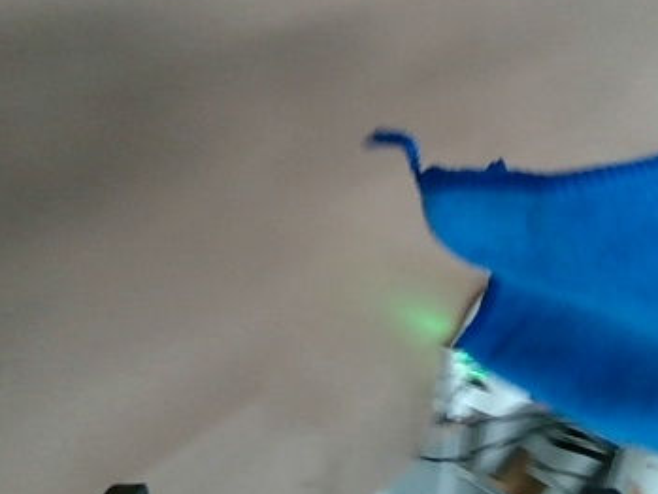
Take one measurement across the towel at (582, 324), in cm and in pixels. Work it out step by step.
Real size ≈ 10.6 cm
Endpoints: (579, 424), (588, 168)
Size in pixels = √((588 - 579)² + (424 - 168)²) = 256 px
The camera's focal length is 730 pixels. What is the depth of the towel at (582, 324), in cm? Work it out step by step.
Distance from the camera = focal length · real size / size in pixels = 730 · 10.6 / 256 = 30.2 cm
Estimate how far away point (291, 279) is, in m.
0.730
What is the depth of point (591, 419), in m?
0.305
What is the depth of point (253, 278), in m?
0.685
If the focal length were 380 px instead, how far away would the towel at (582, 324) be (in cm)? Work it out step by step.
Distance from the camera = focal length · real size / size in pixels = 380 · 10.6 / 256 = 15.7 cm
